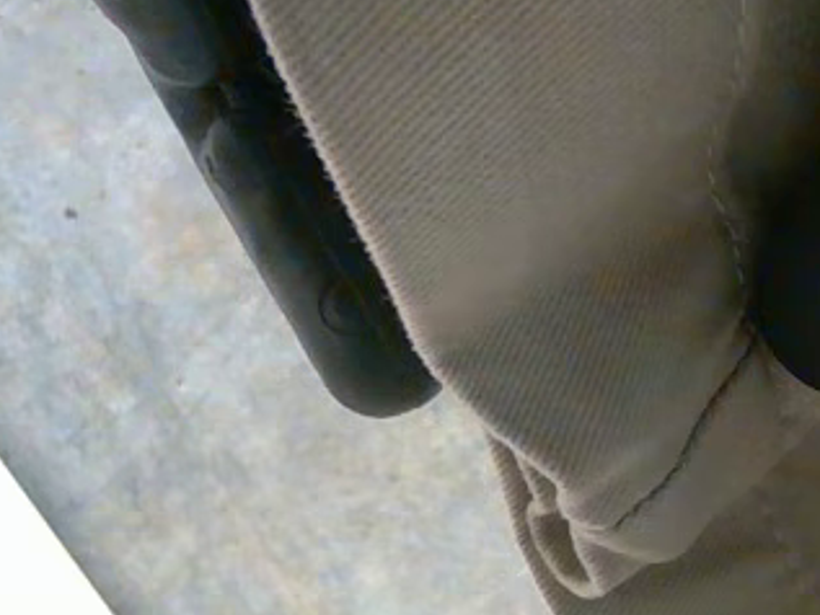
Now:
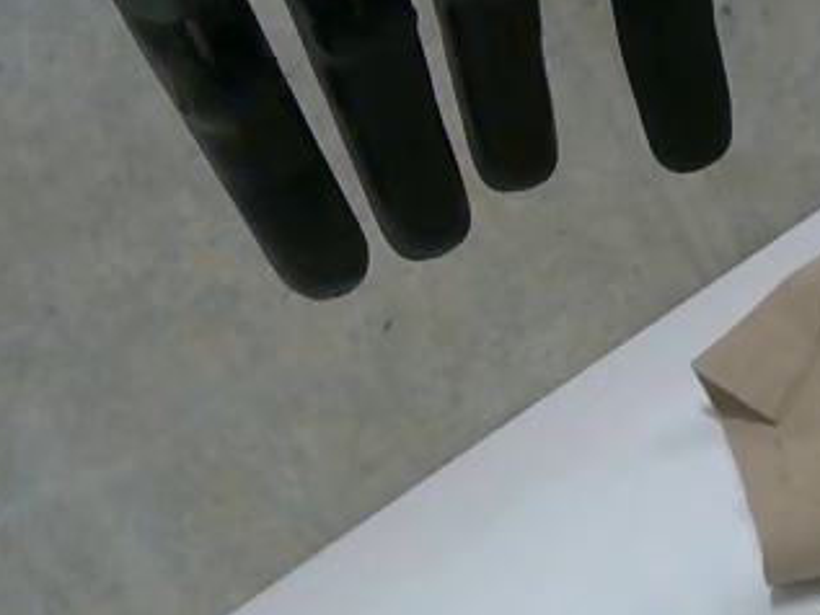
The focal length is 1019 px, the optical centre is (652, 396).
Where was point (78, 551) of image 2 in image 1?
out of view
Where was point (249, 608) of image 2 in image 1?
out of view
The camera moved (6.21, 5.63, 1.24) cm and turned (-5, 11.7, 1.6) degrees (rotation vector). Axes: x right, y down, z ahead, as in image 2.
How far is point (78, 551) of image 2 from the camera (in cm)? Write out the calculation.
Match in image 1: out of view, so can't triangulate
Depth ≈ 64.1 cm
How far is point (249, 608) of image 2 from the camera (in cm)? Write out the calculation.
Match in image 1: out of view, so can't triangulate
Depth ≈ 65.9 cm
